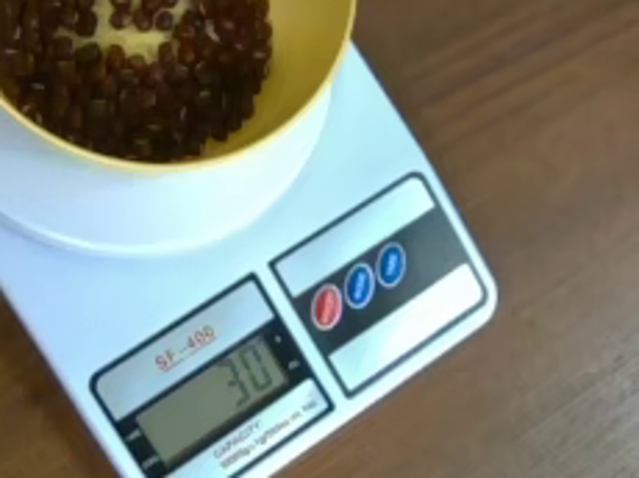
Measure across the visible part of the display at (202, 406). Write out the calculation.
Physical span ~ 5.1 cm
Edge pixels: (152, 441), (273, 358)
Span in the image = sqrt((273 - 152)**2 + (441 - 358)**2) = 147 px
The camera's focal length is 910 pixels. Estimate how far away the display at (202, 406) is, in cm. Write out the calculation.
Depth = focal length * physical span / span in the image = 910 * 5.1 / 147 = 31.6 cm
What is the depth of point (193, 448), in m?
0.305
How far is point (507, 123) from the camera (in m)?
0.364
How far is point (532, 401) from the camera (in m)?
0.352
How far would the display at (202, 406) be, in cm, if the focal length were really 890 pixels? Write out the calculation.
Depth = focal length * physical span / span in the image = 890 * 5.1 / 147 = 30.9 cm
